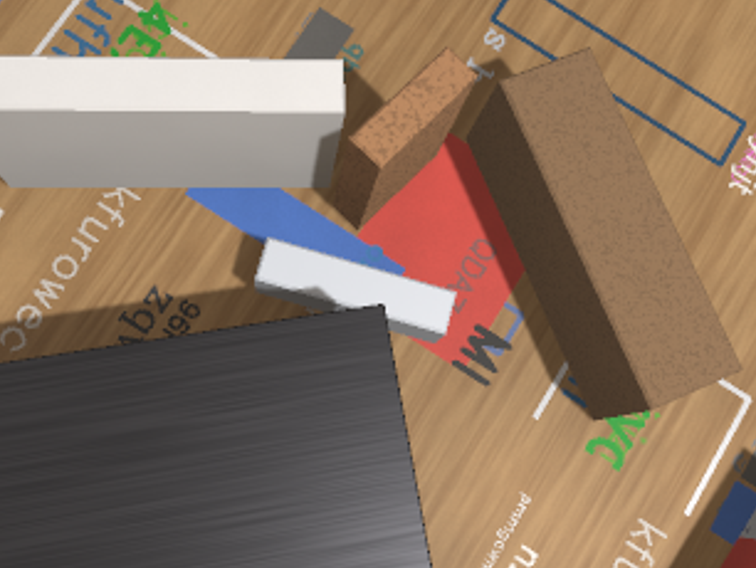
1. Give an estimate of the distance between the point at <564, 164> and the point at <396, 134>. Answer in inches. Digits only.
1.9
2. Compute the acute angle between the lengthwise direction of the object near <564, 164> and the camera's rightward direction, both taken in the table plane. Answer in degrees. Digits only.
67
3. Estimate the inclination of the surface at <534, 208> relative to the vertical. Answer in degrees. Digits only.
0
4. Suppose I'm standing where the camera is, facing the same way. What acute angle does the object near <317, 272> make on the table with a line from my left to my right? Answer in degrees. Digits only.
15
